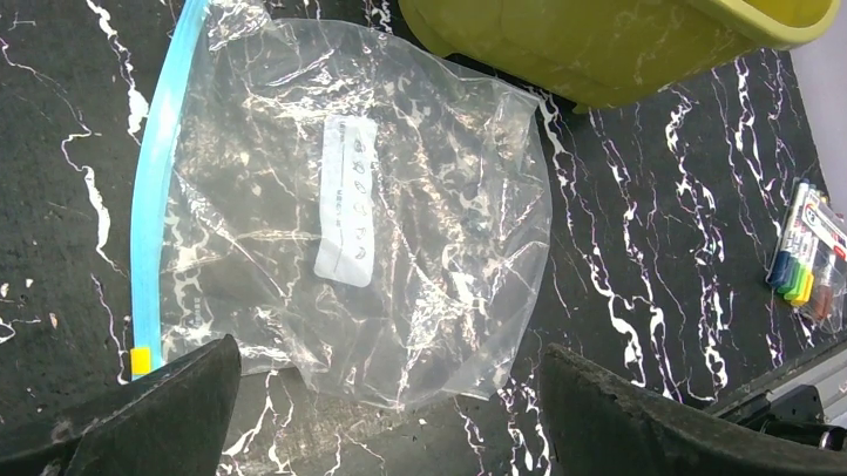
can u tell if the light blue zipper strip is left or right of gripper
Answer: left
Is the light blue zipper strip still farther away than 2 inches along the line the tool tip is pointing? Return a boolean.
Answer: True
